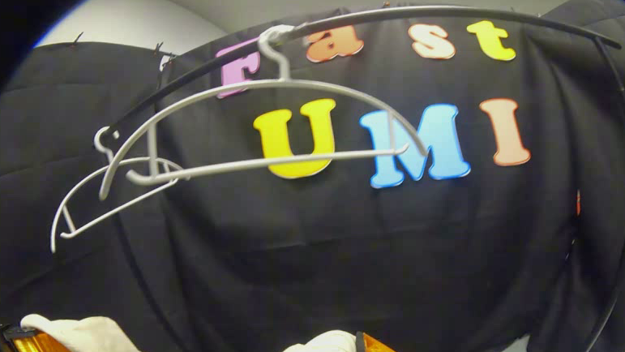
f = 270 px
range offset the spot at (189, 282) behind the spot at (567, 212) ... 308 mm
nearer item, the spot at (530, 233) vs the spot at (156, 213) ... The spot at (530, 233)
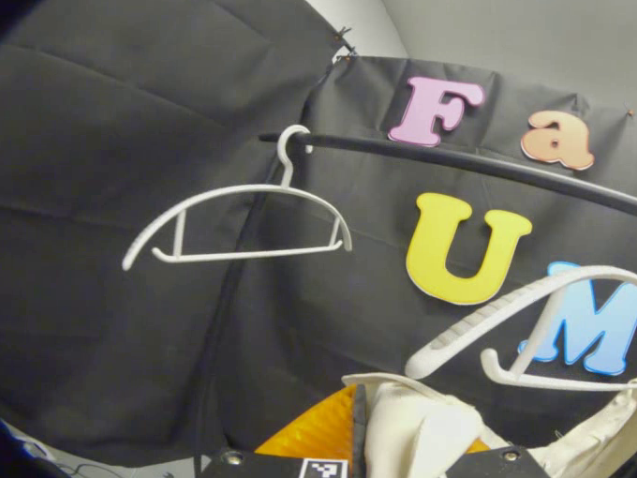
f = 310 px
range offset the spot at (272, 373) behind the spot at (581, 413) ... 456 mm
nearer item, the spot at (319, 337) vs the spot at (522, 409) ... The spot at (522, 409)
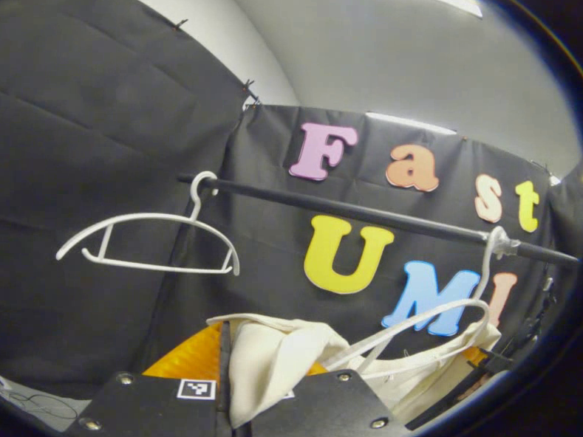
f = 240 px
nearer item, the spot at (138, 335) vs the spot at (396, 343) ... The spot at (396, 343)
